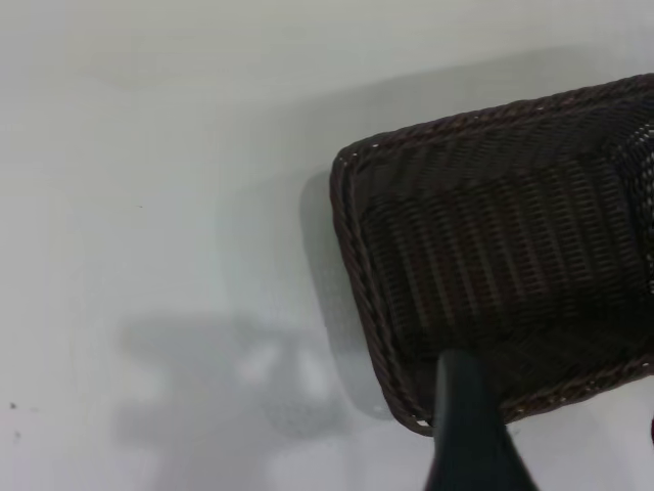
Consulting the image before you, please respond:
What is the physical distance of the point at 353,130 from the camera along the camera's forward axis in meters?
0.518

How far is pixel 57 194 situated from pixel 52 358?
121 millimetres

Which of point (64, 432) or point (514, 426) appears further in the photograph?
point (514, 426)

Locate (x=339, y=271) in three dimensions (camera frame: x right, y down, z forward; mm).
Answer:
(5, 15, 498)

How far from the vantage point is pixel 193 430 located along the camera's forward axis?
0.462 meters

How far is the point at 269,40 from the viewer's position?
51.8 centimetres

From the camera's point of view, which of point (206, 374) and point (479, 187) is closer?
point (206, 374)

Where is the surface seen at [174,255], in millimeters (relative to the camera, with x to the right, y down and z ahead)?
(-122, 2, 479)

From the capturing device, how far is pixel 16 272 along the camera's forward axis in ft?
1.505

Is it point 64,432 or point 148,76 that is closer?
point 64,432

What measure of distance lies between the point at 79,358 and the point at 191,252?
0.362ft

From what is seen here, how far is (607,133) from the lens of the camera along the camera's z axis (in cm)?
50.7

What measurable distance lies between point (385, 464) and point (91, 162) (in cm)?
32.2

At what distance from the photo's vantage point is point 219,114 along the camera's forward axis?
501mm

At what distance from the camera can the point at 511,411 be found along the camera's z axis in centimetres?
39.8

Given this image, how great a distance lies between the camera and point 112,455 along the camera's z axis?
0.450 m

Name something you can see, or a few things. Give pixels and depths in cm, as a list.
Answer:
- basket (491, 255): 50.7 cm

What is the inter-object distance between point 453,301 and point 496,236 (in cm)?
6.5
